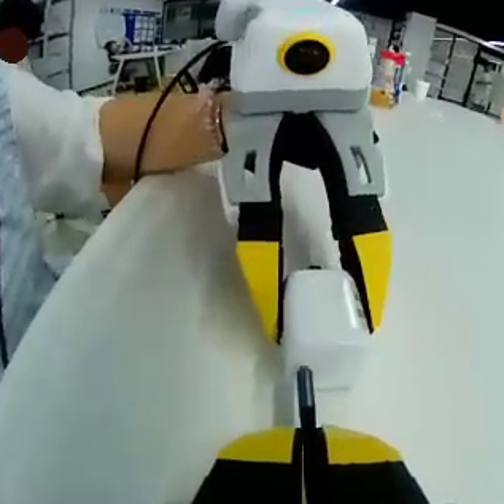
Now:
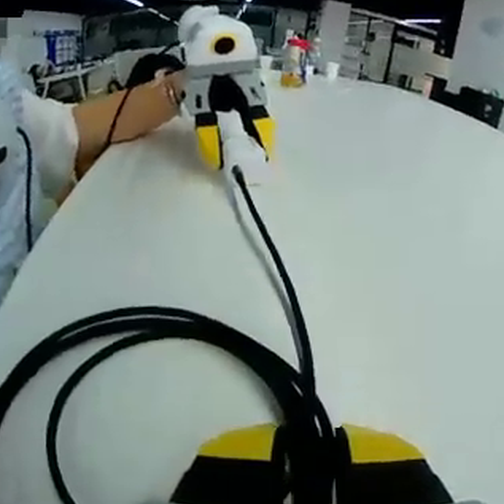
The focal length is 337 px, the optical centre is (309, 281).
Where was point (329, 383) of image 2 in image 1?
out of view
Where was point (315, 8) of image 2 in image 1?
[400, 19]
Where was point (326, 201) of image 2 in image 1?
[453, 361]
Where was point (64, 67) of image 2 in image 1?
[141, 47]
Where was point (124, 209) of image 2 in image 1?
[132, 337]
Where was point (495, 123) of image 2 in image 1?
out of view
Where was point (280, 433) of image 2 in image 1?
on the gripper
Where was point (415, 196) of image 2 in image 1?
out of view
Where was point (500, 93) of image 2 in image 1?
out of view
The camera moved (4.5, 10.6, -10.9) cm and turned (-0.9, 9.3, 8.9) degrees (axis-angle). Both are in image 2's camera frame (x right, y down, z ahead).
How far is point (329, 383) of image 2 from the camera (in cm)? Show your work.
Same point in image 1: out of view, so can't triangulate
Depth ≈ 15.1 cm
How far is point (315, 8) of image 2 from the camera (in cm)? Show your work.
Same point in image 1: (400, 19)
Lens distortion: too large to triangulate
Depth ≈ 495.9 cm
